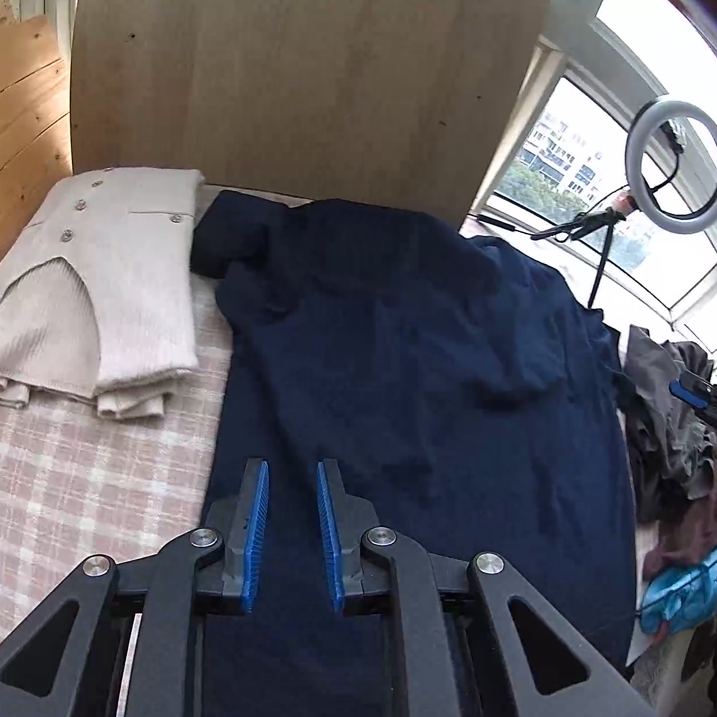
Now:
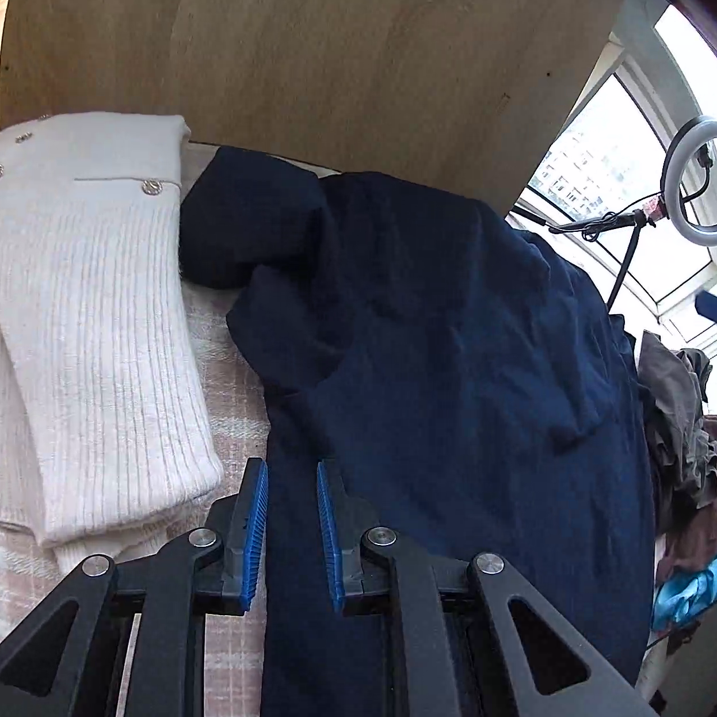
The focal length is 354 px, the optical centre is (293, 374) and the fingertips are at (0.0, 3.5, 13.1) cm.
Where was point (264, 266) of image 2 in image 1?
[236, 261]
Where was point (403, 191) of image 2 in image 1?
[351, 210]
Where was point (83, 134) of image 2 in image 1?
[134, 182]
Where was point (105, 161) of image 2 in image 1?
[148, 201]
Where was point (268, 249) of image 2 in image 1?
[242, 253]
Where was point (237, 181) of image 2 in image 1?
[226, 213]
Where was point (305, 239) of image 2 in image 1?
[266, 246]
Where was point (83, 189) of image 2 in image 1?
[135, 218]
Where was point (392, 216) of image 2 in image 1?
[337, 228]
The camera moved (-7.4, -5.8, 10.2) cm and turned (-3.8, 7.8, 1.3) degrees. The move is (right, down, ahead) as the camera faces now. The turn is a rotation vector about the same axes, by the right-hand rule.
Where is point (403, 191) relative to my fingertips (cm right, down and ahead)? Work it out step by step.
In image 1: (351, 210)
Lens distortion: too large to triangulate
Depth by eye ≈ 23.5 cm
Right of the camera ≈ 8.4 cm
Down from the camera ≈ -13.9 cm
From the fingertips = (right, down, depth) - fingertips = (8.4, -13.9, 23.5) - (0.0, 3.5, 13.1) = (8.4, -17.4, 10.4) cm
Between the fingers? no
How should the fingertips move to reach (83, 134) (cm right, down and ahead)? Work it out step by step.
In image 1: (134, 182)
Lens distortion: too large to triangulate
Depth by eye ≈ 14.5 cm
Right of the camera ≈ -12.4 cm
Down from the camera ≈ -14.2 cm
From the fingertips = (right, down, depth) - fingertips = (-12.4, -14.2, 14.5) - (0.0, 3.5, 13.1) = (-12.4, -17.7, 1.4) cm
Between the fingers? no
